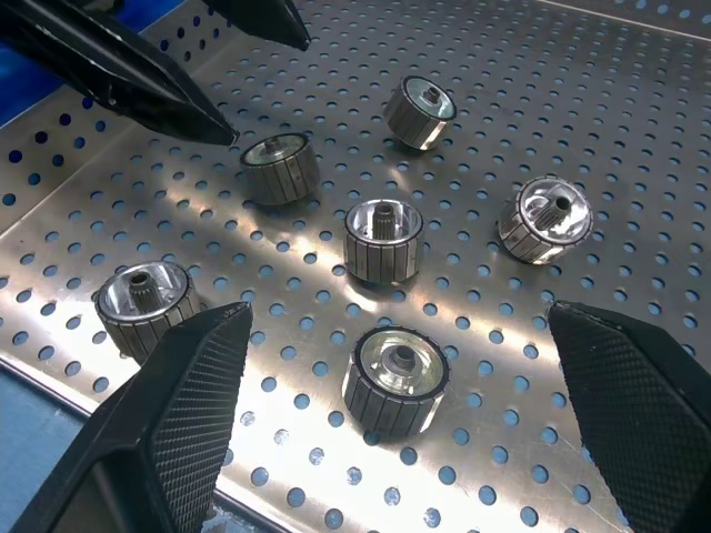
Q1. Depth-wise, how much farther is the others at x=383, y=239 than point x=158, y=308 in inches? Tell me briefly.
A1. About 1.2 inches further away.

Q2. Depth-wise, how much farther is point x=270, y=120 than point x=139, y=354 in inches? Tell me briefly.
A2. About 4.1 inches further away.

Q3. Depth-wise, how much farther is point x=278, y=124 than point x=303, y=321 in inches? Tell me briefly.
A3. About 3.0 inches further away.

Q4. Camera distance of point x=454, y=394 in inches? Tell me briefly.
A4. It's about 7.2 inches away.

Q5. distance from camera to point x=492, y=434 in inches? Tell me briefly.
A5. Roughly 6.9 inches from the viewpoint.

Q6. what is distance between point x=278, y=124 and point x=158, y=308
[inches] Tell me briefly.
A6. 6.1 inches

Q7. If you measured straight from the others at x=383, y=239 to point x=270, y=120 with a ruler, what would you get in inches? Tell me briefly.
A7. Straight line: 5.2 inches.

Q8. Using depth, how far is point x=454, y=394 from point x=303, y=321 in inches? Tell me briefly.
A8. Around 2.9 inches.

